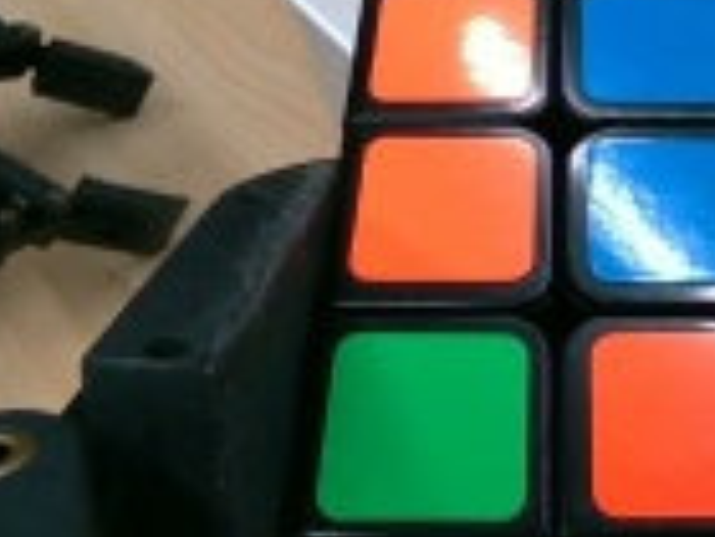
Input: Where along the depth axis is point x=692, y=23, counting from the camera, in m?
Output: Close to 0.11 metres.
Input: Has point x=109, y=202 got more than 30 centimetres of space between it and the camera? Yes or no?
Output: Yes
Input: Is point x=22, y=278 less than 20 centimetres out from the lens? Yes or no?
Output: No
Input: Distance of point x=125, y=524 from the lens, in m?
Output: The camera is 0.08 metres from point x=125, y=524.
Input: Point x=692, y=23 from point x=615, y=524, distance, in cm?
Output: roughly 5 centimetres
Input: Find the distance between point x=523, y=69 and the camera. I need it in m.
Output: It's about 0.10 metres away.
